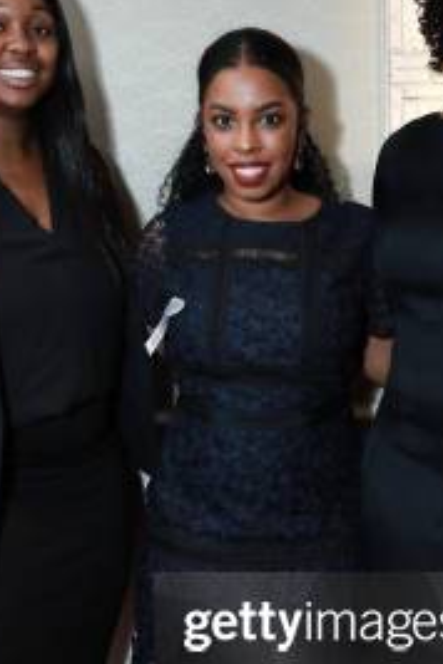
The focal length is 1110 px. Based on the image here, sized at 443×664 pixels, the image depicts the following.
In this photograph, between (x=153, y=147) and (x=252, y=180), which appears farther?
(x=153, y=147)

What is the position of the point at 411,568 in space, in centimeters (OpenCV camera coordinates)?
(30, 37, 171)

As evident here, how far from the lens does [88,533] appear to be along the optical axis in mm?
1847

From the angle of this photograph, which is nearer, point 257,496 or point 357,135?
point 257,496

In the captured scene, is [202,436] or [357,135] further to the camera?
[357,135]

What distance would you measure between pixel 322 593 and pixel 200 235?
60 centimetres

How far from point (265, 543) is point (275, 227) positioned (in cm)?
50

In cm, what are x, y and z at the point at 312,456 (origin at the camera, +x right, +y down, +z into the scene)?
(14, 20, 173)

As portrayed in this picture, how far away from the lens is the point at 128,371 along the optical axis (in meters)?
1.89

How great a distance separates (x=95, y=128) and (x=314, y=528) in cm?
86

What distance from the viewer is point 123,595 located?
195cm

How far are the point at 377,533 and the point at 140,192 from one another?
79 centimetres

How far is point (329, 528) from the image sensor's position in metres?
1.75

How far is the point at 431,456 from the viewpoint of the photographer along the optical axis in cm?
168

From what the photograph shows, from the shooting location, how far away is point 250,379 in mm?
1711

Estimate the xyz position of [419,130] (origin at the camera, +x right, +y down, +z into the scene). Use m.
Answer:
(0.31, -0.32, 1.74)

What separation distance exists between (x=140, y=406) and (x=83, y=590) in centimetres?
33

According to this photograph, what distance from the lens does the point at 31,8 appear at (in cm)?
172

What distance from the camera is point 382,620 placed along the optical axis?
5.82 ft

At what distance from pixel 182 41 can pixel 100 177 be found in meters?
0.34

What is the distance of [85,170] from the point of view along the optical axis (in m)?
1.85
